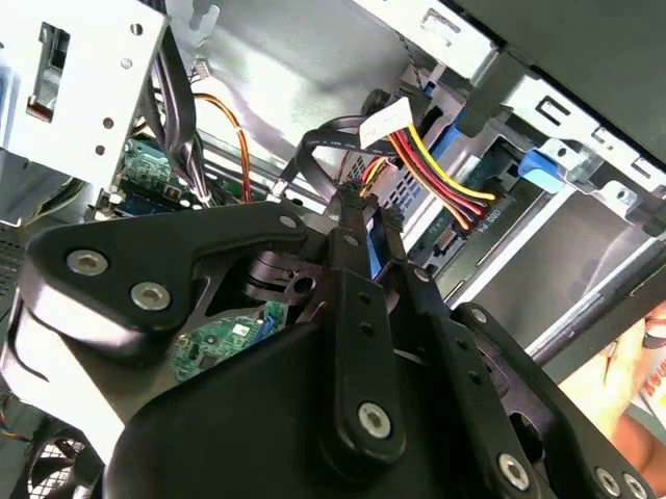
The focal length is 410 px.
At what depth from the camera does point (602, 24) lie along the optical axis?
0.114 meters

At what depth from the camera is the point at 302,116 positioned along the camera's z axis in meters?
0.292

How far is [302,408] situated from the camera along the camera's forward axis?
0.224 feet

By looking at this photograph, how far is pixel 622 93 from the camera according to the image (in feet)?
0.410

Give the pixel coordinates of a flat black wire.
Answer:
(317,140)

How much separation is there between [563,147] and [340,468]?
0.457 feet

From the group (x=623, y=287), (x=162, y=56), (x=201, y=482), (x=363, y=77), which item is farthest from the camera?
(x=363, y=77)

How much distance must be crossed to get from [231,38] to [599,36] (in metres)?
0.214

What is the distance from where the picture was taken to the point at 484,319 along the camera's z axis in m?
0.118

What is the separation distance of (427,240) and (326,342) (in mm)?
111

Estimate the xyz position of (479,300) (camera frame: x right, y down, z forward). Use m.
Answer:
(0.097, 0.035, 0.271)

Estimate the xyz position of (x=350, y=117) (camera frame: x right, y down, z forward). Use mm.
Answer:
(11, -78, 248)

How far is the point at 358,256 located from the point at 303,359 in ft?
0.139

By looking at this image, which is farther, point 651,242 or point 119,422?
point 651,242

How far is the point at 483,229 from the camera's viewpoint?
0.527 ft

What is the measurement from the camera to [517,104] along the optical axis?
0.129 metres

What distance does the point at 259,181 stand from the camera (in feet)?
1.028

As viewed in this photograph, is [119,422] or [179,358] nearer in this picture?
[119,422]
